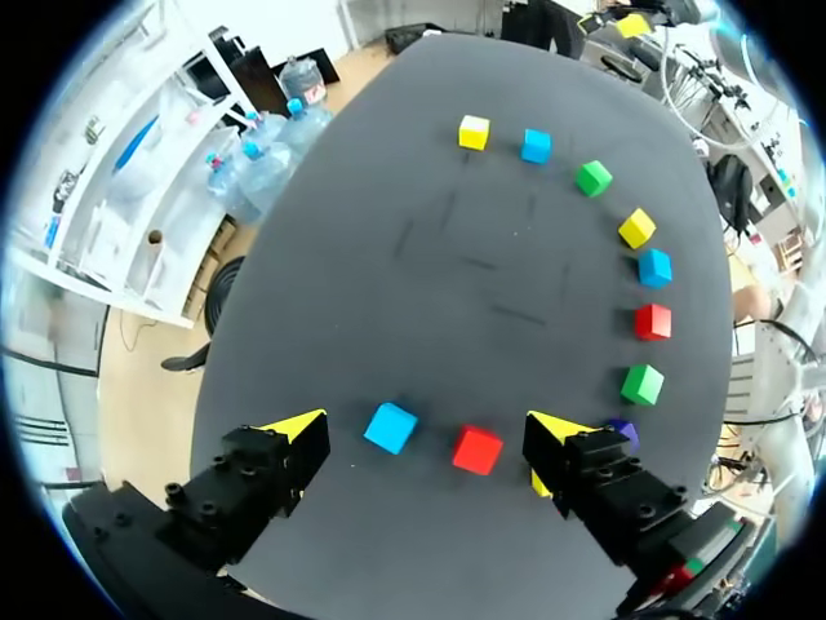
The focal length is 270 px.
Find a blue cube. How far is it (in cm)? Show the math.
Location: (391, 426)
Edges: (373, 417), (407, 437)
Apparent size = sqrt((407 - 373)^2 + (437 - 417)^2) = 39 px
Actual size ≈ 3.0 cm
Depth = focal length * actual size / apparent size = 270 * 3.0 / 39 = 20.8 cm
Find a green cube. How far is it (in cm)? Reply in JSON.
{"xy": [643, 381], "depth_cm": 18.2}
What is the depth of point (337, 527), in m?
0.20
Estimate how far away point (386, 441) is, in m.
0.19
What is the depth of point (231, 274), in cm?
69.9
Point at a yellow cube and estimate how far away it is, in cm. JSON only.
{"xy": [638, 229], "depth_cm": 21.6}
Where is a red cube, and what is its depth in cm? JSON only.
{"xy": [478, 446], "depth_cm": 18.5}
